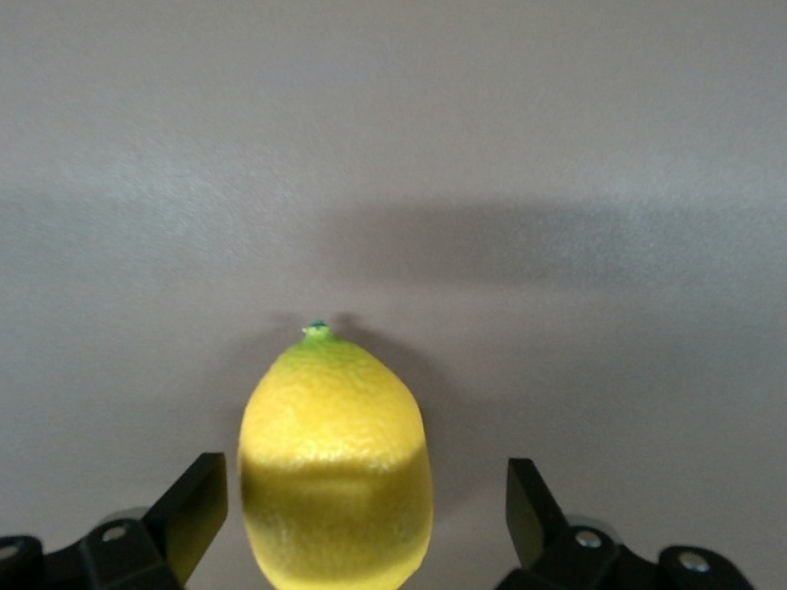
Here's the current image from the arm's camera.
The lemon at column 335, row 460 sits 0.04 metres from the gripper's fingertips.
